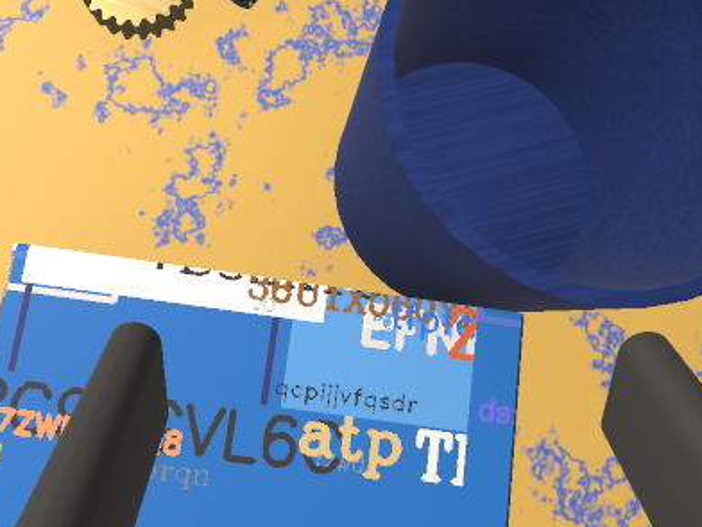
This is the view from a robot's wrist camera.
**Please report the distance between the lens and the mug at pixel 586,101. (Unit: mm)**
203

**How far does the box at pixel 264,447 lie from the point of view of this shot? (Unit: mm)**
136

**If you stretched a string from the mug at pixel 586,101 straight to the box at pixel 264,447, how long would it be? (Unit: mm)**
142

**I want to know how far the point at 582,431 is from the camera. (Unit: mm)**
215

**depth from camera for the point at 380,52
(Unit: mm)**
117

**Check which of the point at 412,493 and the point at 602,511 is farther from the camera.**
point at 602,511

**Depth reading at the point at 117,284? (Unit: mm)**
136

